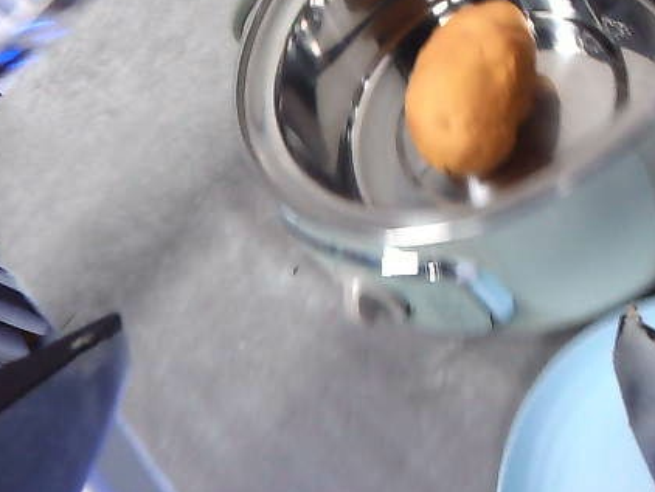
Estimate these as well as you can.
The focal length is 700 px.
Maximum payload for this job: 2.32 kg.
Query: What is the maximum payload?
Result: The maximum payload is 2.32 kg.
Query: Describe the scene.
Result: A shiny metal pot with a pale green outside holds an orange-brown, potato-like object. Part of a light blue round item, which looks like a plate, is at the lower right. Dark gripper tips show at the left and right edges, over a grey surface.
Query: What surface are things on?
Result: They are on a plain grey surface.
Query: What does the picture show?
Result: A slightly blurry close view of a metal pot with an orange-brown, potato-like object inside, seen from a gripper's camera.
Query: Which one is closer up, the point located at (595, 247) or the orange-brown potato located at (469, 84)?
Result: the point located at (595, 247)
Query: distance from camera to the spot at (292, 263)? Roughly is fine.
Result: about 48 centimeters
